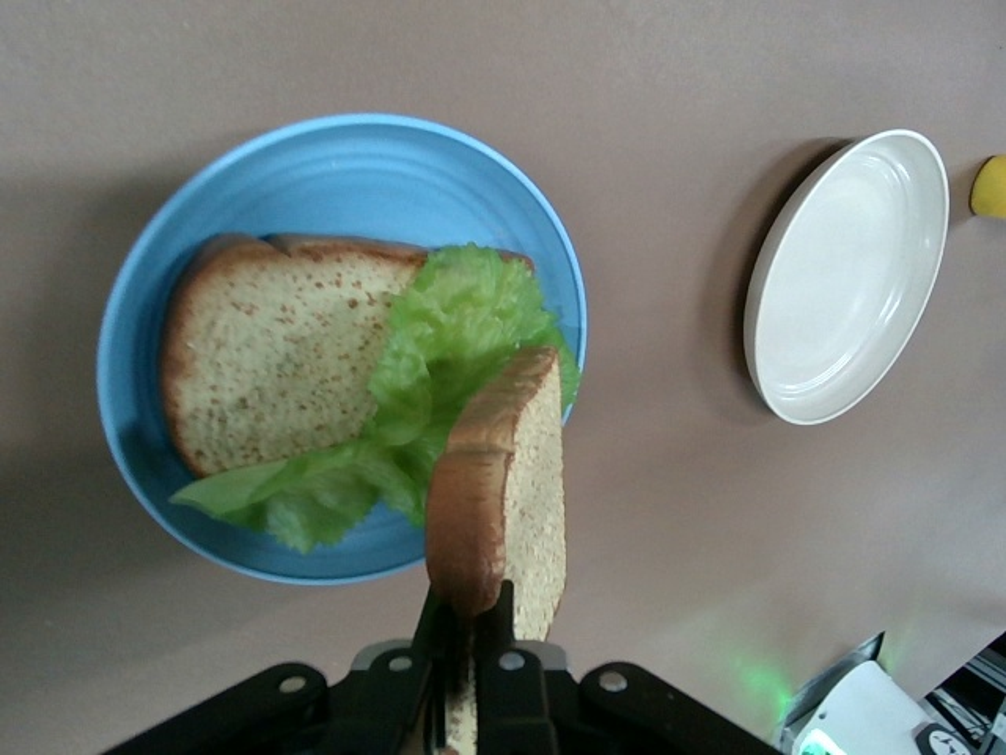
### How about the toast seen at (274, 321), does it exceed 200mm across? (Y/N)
N

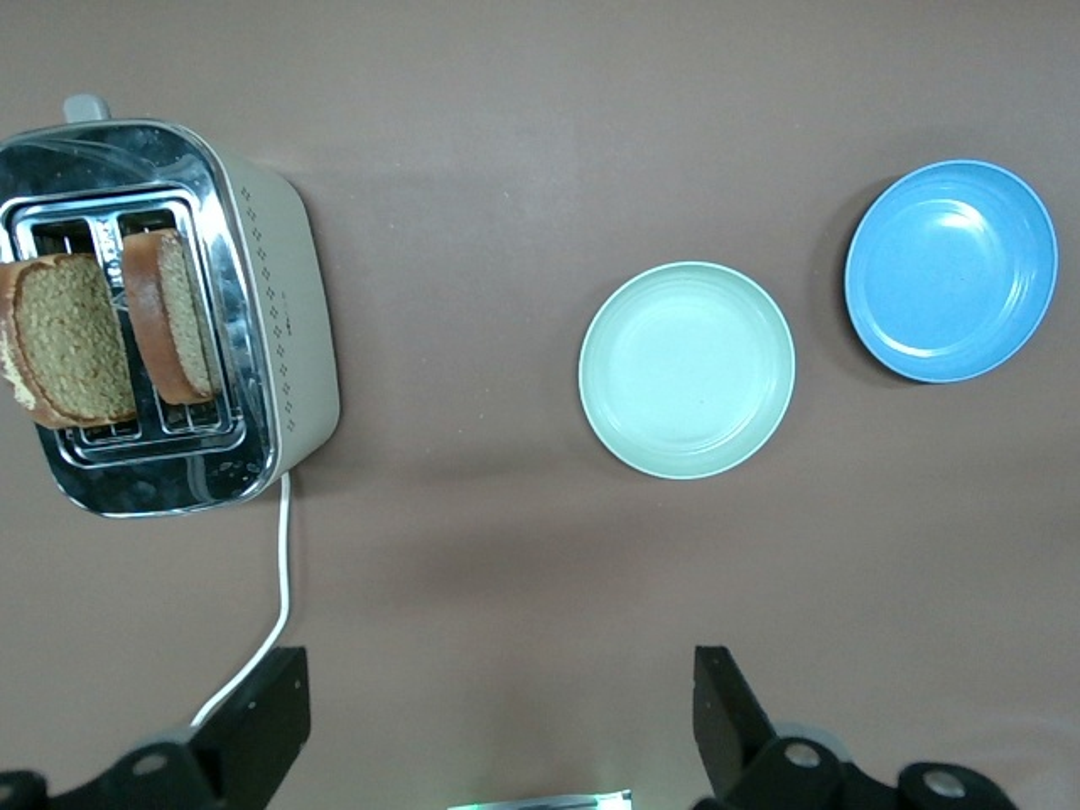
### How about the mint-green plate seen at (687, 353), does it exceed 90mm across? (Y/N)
Y

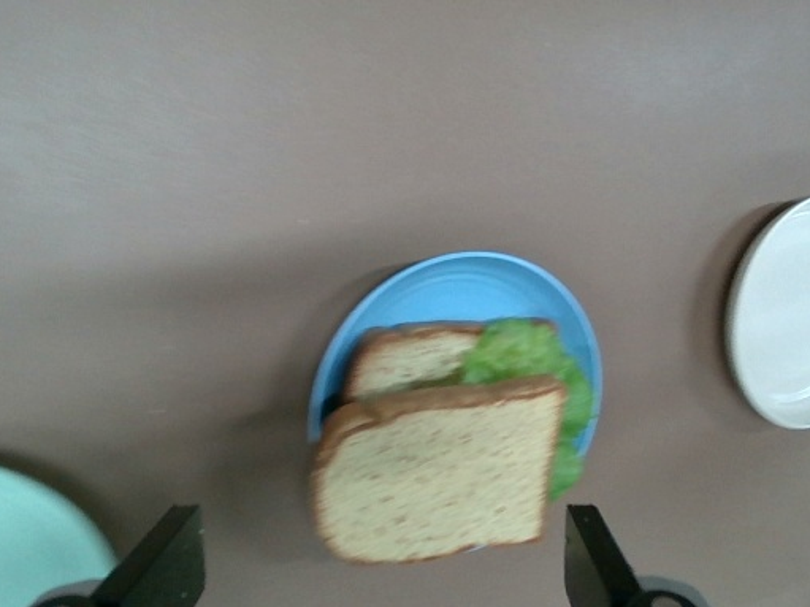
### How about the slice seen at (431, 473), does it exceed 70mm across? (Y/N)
Y

